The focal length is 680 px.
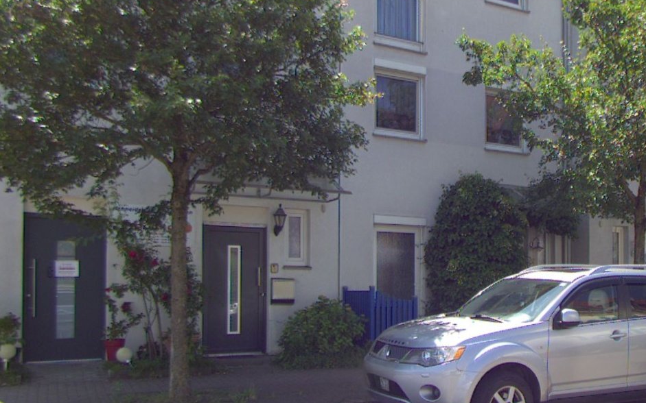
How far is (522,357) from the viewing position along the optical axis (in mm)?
6114

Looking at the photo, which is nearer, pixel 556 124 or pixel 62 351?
pixel 556 124

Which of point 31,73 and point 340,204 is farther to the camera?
point 340,204

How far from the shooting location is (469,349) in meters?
6.01

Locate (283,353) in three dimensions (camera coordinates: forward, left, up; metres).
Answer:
(10.52, 0.60, -2.27)

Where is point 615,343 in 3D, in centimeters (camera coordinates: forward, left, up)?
(659, -304, -141)

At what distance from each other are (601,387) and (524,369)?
0.98 m

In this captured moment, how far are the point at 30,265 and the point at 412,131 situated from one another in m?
6.68

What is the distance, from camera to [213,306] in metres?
11.4

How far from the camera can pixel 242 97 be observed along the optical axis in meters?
7.39

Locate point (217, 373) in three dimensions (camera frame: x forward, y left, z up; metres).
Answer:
(9.32, 1.39, -2.23)

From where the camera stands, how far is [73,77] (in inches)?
314

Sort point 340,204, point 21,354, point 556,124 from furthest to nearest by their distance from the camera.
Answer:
point 340,204, point 21,354, point 556,124

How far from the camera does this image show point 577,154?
957 centimetres

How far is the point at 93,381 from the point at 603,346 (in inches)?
242

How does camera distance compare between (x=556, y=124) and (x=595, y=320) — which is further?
(x=556, y=124)

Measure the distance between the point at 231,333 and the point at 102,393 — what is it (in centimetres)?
359

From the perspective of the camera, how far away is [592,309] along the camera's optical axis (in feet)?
23.6

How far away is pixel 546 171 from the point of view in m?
11.5

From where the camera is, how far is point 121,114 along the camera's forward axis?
20.7 ft

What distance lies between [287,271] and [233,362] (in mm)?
1977

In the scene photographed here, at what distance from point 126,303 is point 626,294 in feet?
23.9

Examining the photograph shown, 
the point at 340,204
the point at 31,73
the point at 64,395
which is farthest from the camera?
the point at 340,204
